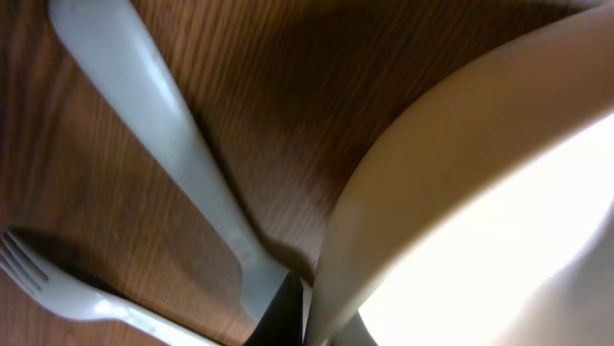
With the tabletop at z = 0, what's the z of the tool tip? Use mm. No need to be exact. approximately 32 millimetres
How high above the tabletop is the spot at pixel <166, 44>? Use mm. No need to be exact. approximately 0 millimetres
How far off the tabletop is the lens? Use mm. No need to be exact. approximately 94 millimetres
